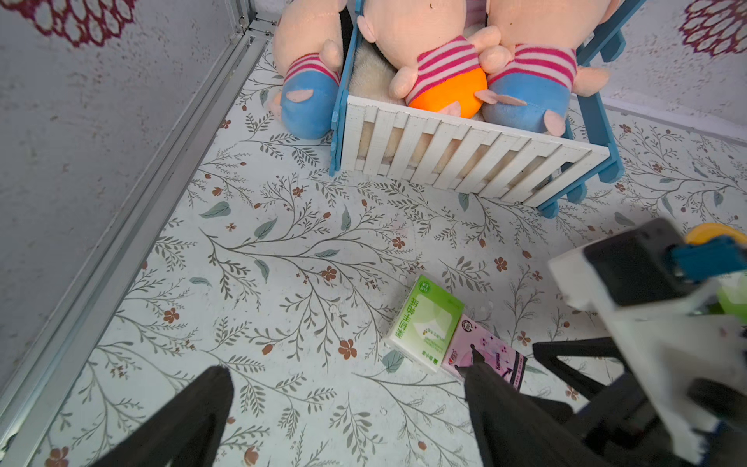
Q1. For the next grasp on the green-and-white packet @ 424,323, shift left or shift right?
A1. right

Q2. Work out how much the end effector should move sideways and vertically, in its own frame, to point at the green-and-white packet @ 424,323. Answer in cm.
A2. 6.4 to the right / 9.5 down

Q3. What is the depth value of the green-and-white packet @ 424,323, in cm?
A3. 24.5

